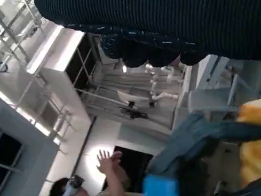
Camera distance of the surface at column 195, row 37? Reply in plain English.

The range from the camera to the surface at column 195, row 37 is 10.5 centimeters.

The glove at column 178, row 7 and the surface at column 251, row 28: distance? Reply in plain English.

The glove at column 178, row 7 and the surface at column 251, row 28 are 3.5 centimeters apart.

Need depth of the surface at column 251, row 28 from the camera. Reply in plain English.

The surface at column 251, row 28 lies at roughly 9.5 centimeters from the camera.

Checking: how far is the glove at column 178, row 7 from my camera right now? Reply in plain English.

The distance from the camera to the glove at column 178, row 7 is 10.2 centimeters.

